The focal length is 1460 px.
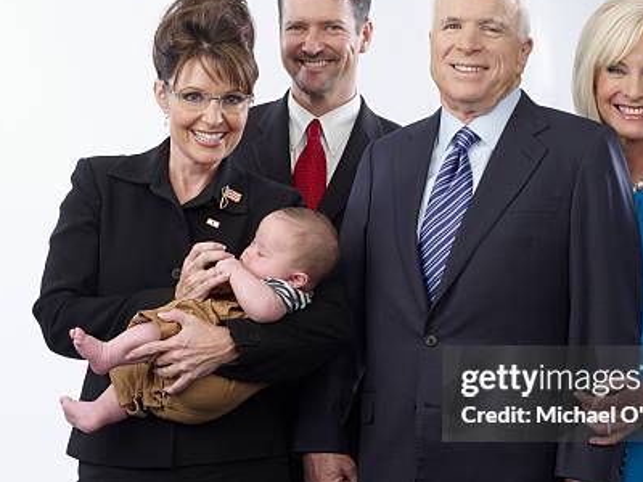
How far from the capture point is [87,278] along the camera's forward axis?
305 cm

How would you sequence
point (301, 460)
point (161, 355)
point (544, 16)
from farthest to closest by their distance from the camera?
1. point (544, 16)
2. point (301, 460)
3. point (161, 355)

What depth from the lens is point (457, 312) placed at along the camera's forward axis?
9.66 ft

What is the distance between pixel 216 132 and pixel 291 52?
80 centimetres

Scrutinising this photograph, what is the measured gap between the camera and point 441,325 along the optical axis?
296 cm

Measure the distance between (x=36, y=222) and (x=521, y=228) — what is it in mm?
3748

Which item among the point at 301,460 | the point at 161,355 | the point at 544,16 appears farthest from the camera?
the point at 544,16

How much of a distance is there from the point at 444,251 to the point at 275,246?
348mm

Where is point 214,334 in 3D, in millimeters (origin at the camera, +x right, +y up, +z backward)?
(-214, -188, -2920)

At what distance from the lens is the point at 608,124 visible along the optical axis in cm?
321

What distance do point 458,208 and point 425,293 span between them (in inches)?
7.5

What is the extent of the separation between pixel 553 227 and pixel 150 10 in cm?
352

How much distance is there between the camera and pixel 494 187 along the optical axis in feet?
9.75

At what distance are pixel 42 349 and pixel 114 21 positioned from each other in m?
1.44

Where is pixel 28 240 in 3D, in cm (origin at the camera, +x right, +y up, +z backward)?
(-126, 0, -631)

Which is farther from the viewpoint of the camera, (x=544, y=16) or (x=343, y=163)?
(x=544, y=16)

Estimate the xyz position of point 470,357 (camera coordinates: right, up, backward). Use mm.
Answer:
(301, -236, -2945)

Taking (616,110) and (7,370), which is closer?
(616,110)

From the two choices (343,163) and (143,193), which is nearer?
(143,193)

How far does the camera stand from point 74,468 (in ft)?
21.3

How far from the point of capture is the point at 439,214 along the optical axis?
304 cm

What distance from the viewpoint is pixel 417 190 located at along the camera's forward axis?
10.1 feet

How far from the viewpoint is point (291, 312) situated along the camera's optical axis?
299 centimetres
